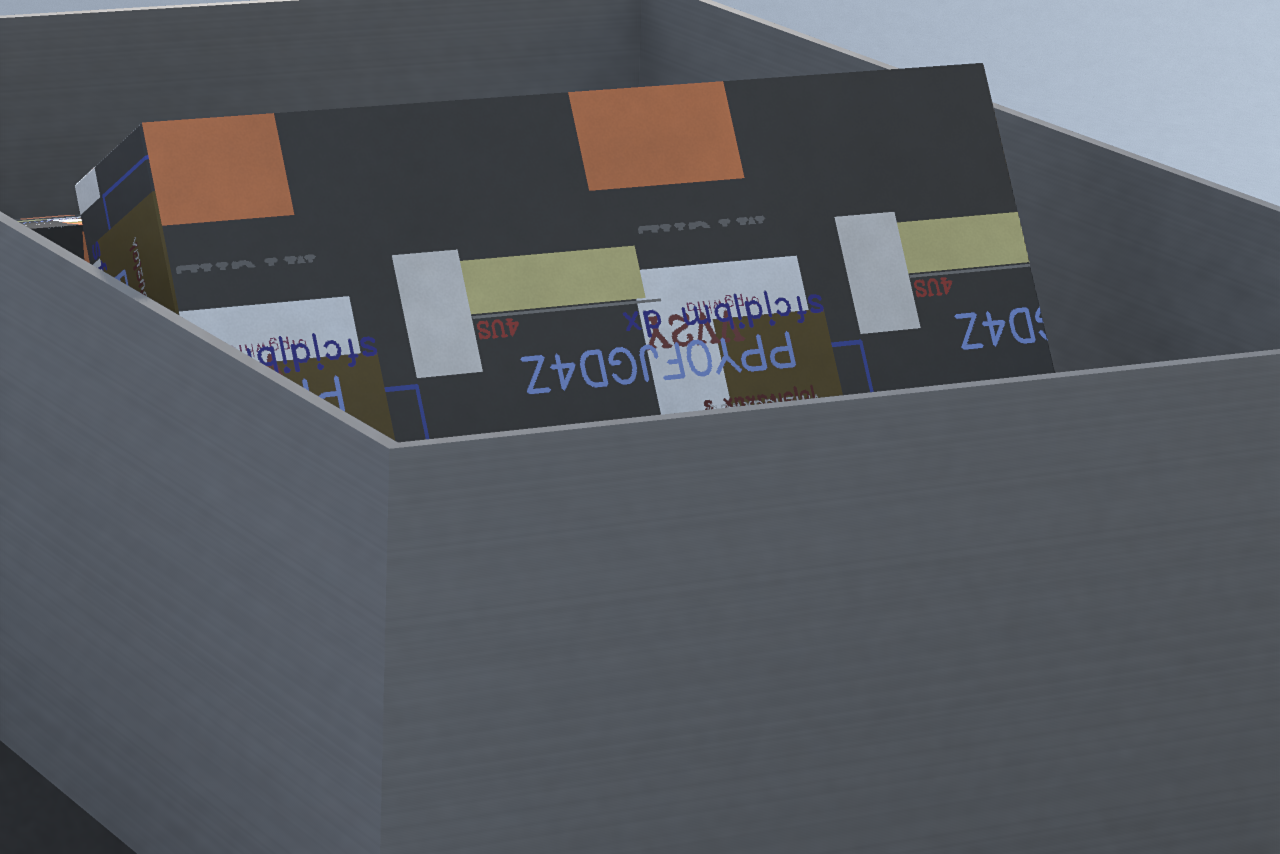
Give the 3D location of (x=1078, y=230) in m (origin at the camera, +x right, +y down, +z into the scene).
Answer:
(0.152, -0.068, 1.731)

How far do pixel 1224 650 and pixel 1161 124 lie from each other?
4295 millimetres

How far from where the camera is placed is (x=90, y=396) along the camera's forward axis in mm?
1493

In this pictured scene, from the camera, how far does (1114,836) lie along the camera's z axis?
1456mm

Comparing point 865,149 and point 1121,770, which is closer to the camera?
point 1121,770

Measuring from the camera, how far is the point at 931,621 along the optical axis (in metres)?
1.406

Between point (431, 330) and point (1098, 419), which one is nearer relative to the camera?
point (1098, 419)

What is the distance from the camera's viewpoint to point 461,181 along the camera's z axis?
5.130 feet

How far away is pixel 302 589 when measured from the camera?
1.367 m

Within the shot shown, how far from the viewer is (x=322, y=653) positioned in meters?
1.359

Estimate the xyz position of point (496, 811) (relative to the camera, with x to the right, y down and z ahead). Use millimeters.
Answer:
(-39, 104, 1353)

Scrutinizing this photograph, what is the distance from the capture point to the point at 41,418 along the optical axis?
1531 mm

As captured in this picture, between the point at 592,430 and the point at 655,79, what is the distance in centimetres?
67.2

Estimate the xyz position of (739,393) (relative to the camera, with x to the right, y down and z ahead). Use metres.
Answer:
(0.032, -0.011, 1.587)

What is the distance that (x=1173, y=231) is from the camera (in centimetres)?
167.9

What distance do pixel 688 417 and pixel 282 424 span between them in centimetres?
11.3

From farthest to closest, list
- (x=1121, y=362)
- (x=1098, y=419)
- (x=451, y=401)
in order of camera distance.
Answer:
(x=1121, y=362), (x=451, y=401), (x=1098, y=419)

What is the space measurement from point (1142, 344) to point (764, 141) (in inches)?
6.68

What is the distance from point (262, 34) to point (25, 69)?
9.8cm

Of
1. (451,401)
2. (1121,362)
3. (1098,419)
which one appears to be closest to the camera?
(1098,419)

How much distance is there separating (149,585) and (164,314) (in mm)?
84

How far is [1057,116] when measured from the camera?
573.5cm

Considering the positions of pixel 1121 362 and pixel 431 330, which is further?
pixel 1121 362
